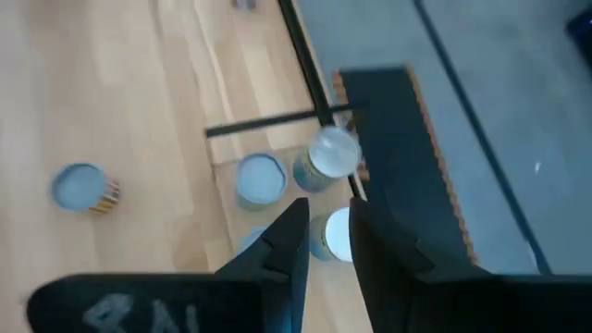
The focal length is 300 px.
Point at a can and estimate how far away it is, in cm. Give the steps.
Pixel: (85, 190)
Edges: (82, 211), (88, 163)
Span in pixels = sqrt((88 - 82)^2 + (211 - 163)^2) = 48 px
True span ≈ 6.3 cm
Distance from the camera = focal length * true span / span in pixels = 300 * 6.3 / 48 = 39.4 cm
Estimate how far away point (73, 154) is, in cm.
44.4
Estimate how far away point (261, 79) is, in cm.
54.2
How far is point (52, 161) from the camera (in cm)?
43.5
